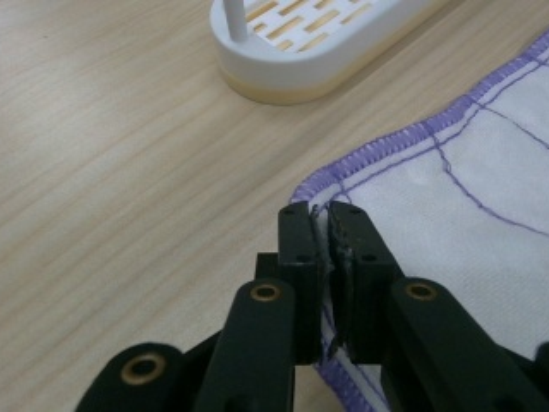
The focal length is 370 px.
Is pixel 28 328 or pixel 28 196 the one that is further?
pixel 28 196

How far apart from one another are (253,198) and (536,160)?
0.377ft

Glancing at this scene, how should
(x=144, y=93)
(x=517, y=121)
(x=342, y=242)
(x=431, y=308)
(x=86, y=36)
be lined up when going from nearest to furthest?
(x=431, y=308) < (x=342, y=242) < (x=517, y=121) < (x=144, y=93) < (x=86, y=36)

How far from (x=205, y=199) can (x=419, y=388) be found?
10.7 centimetres

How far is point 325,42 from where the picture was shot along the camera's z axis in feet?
0.493

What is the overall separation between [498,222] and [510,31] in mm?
110

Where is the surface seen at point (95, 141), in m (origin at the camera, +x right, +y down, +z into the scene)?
(-0.078, -0.028, 0.166)

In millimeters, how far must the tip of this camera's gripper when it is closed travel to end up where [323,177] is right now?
35

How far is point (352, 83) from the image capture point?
0.562 ft

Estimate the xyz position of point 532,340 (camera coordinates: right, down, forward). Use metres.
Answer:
(0.076, 0.040, 0.106)

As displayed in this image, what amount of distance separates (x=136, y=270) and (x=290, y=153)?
75 mm

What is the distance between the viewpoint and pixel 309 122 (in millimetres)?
162

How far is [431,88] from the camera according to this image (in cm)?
16.7

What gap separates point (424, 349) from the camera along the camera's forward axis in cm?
5.3

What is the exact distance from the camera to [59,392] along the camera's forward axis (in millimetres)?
119

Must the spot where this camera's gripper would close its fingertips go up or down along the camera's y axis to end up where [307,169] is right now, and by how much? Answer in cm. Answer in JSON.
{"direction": "up", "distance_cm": 2.3}

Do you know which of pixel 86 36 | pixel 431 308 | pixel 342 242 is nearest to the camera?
pixel 431 308

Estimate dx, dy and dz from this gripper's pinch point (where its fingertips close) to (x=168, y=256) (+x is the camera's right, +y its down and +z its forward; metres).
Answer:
(-0.053, 0.011, 0.025)

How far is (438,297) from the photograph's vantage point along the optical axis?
0.065m

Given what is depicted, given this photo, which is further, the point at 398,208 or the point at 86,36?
the point at 86,36

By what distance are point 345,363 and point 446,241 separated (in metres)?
0.066

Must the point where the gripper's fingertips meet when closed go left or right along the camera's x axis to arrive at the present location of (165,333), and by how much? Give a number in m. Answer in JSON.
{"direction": "left", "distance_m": 0.050}

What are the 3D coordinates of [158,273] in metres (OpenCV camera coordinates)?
(-0.041, 0.024, 0.135)

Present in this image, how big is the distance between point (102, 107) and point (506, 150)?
17.9 cm

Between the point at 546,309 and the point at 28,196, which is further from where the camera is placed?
the point at 28,196

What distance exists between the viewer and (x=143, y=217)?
14.6cm

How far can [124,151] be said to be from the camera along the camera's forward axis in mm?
162
